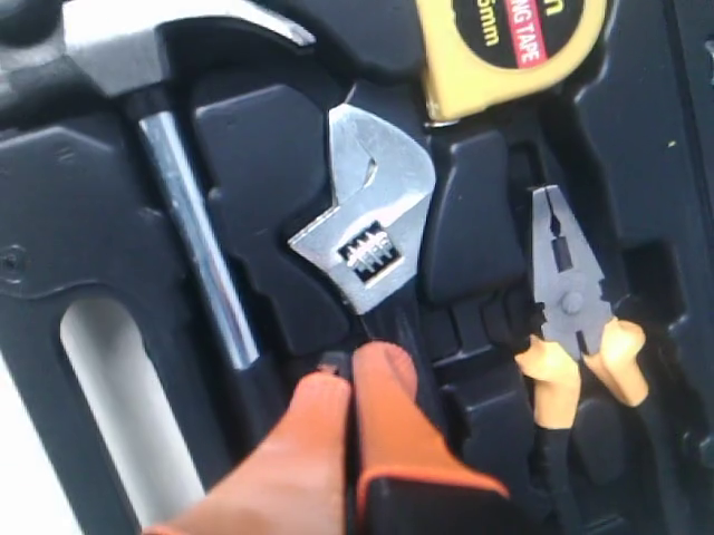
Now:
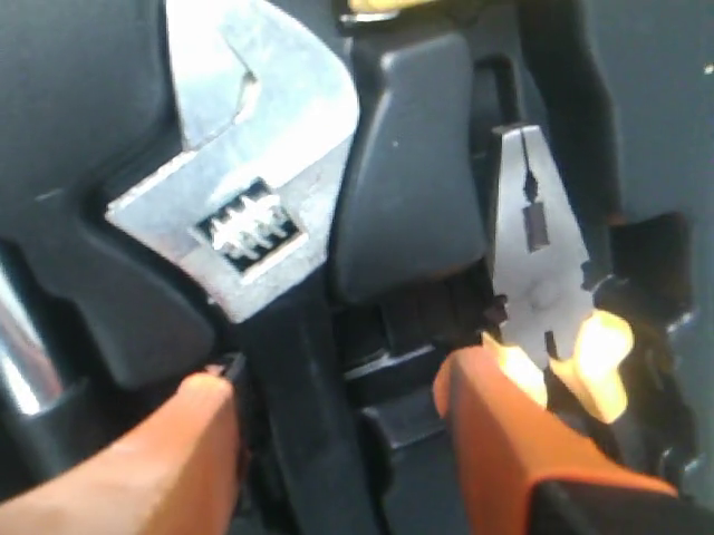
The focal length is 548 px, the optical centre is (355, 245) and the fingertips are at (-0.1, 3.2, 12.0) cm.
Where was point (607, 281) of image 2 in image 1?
[626, 299]
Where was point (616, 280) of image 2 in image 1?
[633, 298]
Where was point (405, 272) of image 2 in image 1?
[469, 283]
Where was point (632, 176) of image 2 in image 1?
[622, 211]
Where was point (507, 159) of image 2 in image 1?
[537, 208]
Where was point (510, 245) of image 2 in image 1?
[544, 267]
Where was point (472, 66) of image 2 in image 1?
[507, 148]
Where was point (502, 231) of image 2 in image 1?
[537, 257]
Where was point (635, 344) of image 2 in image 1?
[647, 343]
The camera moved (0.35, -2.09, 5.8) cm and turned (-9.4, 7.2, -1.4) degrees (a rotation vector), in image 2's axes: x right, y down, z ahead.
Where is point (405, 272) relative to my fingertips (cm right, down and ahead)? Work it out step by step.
Match in image 1: (469, 283)
Lens distortion: small
Corrected for the turn = (469, 283) rotated by (9.4, -7.2, 1.4) degrees = (399, 195)
Shift in y = 195 - 272 = -77 px
Pixels from centre = 195 - 245 = -50 px
Depth = (focal length × move down - pixels from centre × move ahead) / shift = (548 × (-2.09) - (-50) × 5.8) / (-77) = (-1145.32 - (-290)) / (-77) = -855.32 / (-77) = 11.1 cm
Right of the camera = (x - centre x) × depth / focal length = (405 - 355) × 11.1 / 548 = 1.0 cm
Down from the camera = (y - centre y) × depth / focal length = (272 - 245) × 11.1 / 548 = 0.5 cm
From the fingertips = (right, down, depth) - fingertips = (1.0, 0.5, 11.1) - (-0.1, 3.2, 12.0) = (1.1, -2.7, -0.9) cm
Between the fingers? no
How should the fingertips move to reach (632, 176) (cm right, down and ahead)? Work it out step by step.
Match in image 1: (622, 211)
Lens distortion: small
Corrected for the turn = (622, 211) rotated by (9.4, -7.2, 1.4) degrees = (548, 129)
Shift in x = 548 - 632 = -84 px
Pixels from centre = 548 - 355 = 193 px
Depth = (focal length × move right - pixels from centre × move ahead) / shift = (548 × 0.35 - 193 × 5.8) / (-84) = (191.8 - 1119.4) / (-84) = -927.6 / (-84) = 11.0 cm
Right of the camera = (x - centre x) × depth / focal length = (632 - 355) × 11.0 / 548 = 5.6 cm
Down from the camera = (y - centre y) × depth / focal length = (176 - 245) × 11.0 / 548 = -1.4 cm
From the fingertips = (right, down, depth) - fingertips = (5.6, -1.4, 11.0) - (-0.1, 3.2, 12.0) = (5.7, -4.6, -1.0) cm
Between the fingers? no
